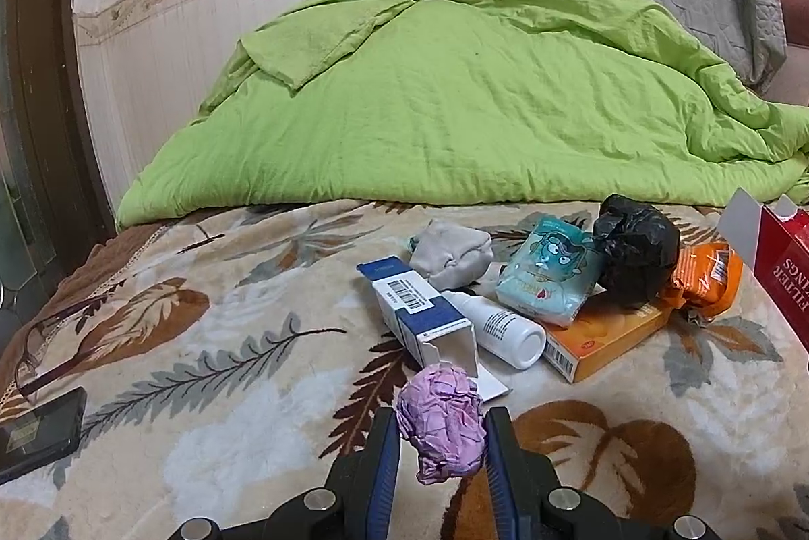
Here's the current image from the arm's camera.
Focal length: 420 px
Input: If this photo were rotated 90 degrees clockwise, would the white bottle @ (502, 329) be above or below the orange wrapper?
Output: above
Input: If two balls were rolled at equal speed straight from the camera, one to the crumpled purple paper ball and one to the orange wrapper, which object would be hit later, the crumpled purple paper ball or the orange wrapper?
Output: the orange wrapper
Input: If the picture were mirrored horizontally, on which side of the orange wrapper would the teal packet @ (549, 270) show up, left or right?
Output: right
